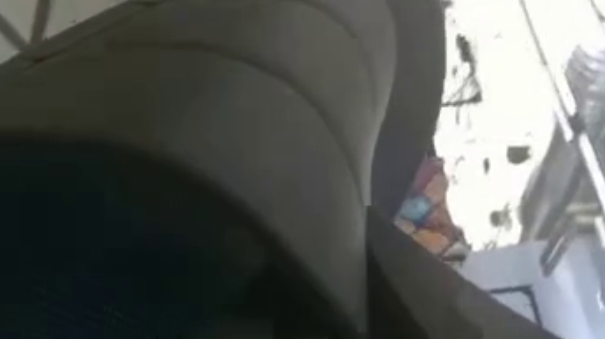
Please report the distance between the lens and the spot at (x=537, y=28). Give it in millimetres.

3812mm

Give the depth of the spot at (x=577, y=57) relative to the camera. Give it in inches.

144.4in

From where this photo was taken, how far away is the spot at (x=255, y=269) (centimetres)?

7.5cm

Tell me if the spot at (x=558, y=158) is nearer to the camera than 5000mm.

Yes

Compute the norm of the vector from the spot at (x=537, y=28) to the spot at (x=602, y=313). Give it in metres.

1.994m

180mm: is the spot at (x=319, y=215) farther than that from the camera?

No

